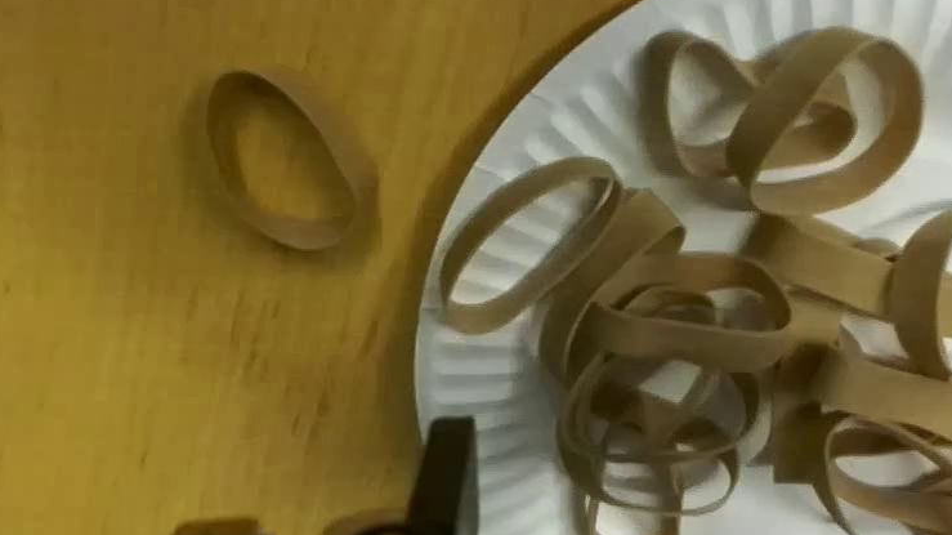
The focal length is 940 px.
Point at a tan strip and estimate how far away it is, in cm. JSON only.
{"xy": [308, 233], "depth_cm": 25.3}
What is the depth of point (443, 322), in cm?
25.1
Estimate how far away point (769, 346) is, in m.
0.23
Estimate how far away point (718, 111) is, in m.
0.23
